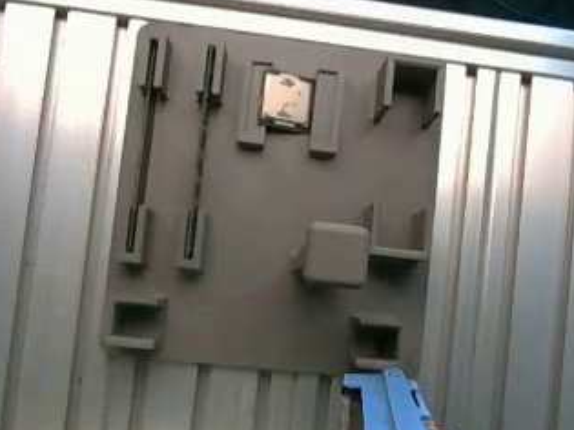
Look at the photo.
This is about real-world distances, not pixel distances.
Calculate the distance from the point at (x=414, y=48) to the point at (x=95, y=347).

29 centimetres.

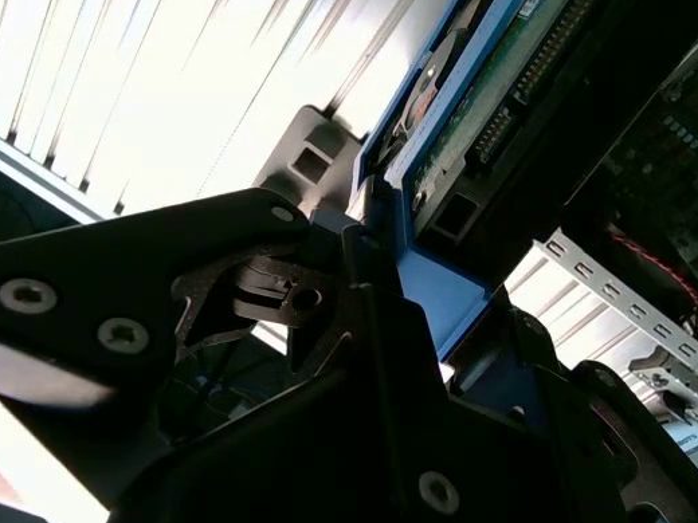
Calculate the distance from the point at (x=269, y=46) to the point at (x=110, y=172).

21 centimetres.

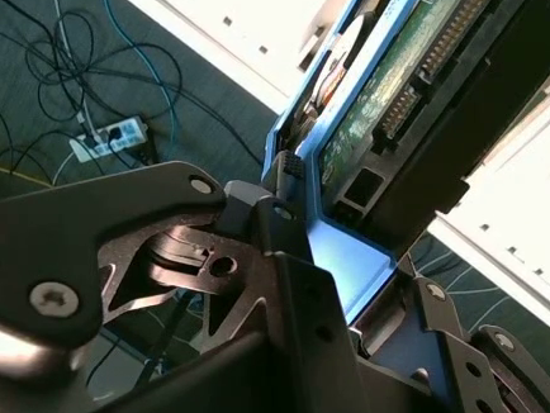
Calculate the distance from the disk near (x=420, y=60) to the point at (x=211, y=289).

8 centimetres.

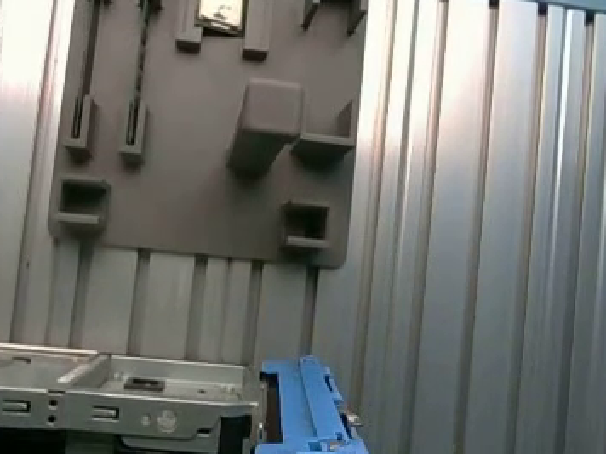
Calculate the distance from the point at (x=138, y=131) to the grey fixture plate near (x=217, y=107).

6 centimetres.

